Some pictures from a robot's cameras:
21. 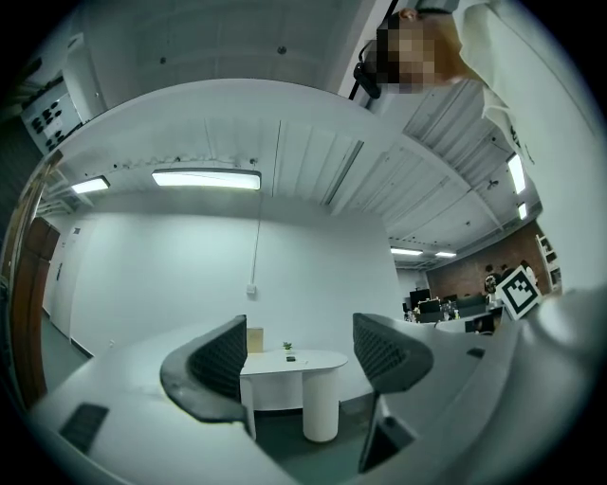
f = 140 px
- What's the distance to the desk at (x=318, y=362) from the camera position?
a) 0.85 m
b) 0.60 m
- a
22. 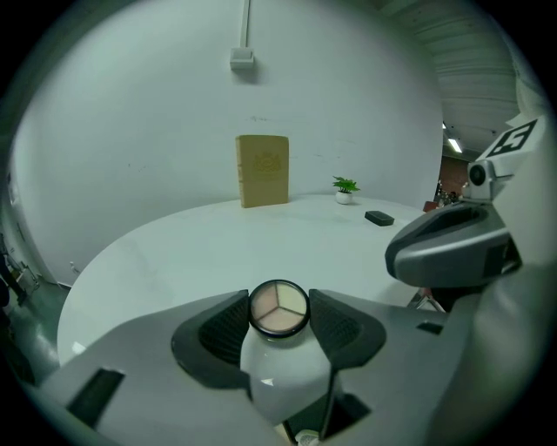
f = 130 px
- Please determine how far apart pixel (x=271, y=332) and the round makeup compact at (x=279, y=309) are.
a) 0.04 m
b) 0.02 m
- b
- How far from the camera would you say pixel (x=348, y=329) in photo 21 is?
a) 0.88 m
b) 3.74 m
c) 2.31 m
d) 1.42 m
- d
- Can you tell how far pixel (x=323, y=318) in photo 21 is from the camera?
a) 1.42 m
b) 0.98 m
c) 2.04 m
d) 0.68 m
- a
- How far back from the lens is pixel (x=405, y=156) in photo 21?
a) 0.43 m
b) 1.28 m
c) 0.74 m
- b
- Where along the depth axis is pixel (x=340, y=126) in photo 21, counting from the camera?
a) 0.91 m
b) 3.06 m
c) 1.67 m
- a
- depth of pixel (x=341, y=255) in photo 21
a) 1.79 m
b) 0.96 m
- a
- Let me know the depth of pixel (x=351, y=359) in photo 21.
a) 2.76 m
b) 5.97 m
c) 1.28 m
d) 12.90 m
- c
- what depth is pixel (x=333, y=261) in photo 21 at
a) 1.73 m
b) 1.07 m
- a
